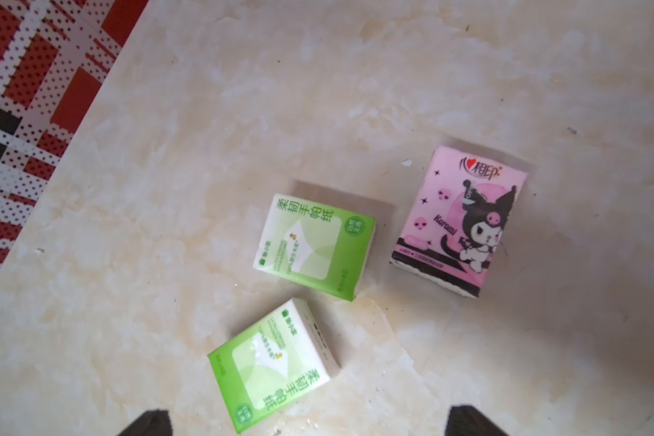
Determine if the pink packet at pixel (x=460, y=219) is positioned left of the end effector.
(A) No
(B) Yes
(A)
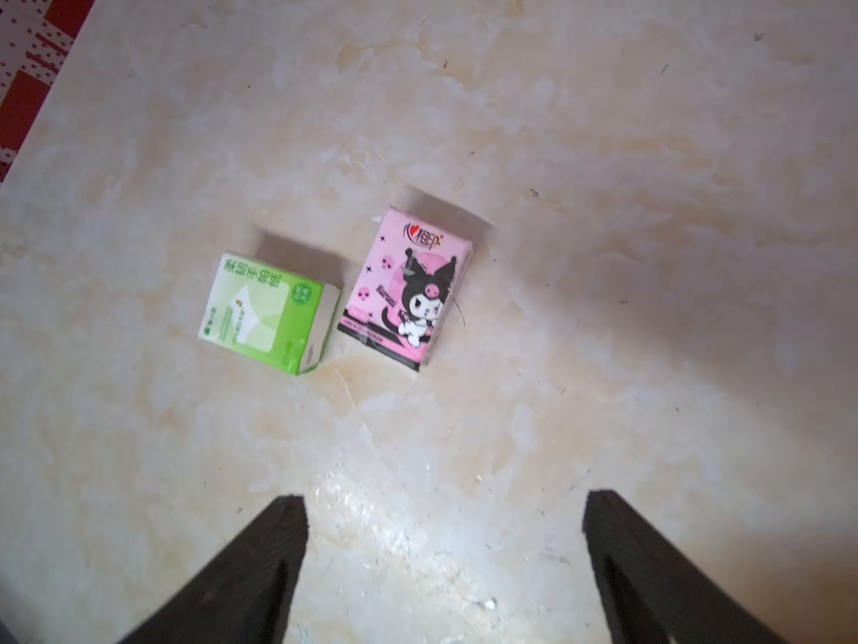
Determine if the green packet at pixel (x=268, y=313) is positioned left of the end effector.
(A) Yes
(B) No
(A)
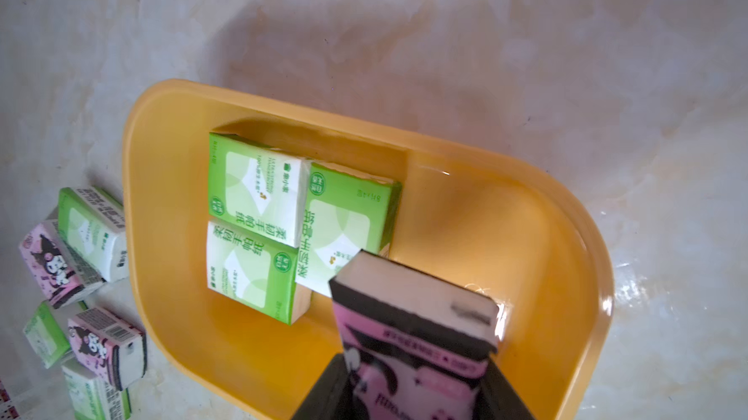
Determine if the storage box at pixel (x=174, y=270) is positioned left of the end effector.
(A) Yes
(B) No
(A)
